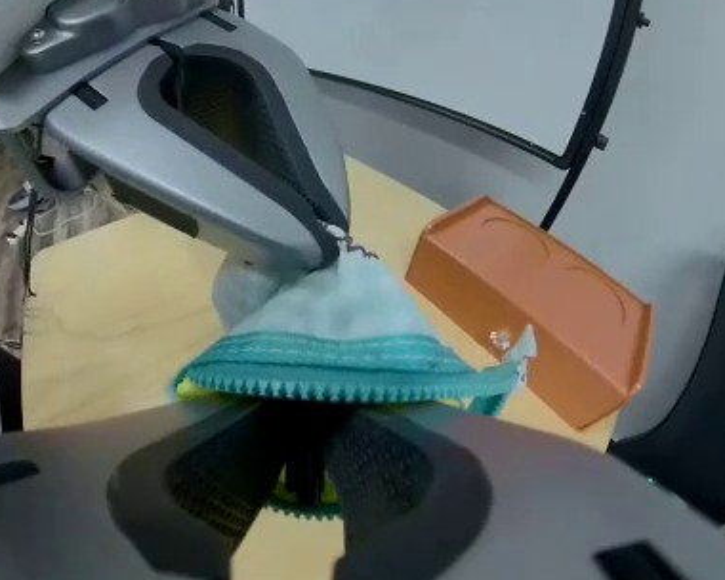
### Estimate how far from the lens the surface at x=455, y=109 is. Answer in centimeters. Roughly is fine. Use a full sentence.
The surface at x=455, y=109 appears at a camera distance of 50 cm.

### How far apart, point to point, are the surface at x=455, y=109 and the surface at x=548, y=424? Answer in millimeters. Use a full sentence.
The distance separating the surface at x=455, y=109 and the surface at x=548, y=424 is roughly 542 mm.

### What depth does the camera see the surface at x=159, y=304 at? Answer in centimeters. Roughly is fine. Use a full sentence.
The surface at x=159, y=304 appears at a camera distance of 26 cm.

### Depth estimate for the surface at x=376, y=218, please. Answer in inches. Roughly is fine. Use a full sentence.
The estimated depth of the surface at x=376, y=218 from the camera is 16 in.

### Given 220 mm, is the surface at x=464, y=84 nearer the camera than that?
no

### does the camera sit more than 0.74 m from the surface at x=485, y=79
no

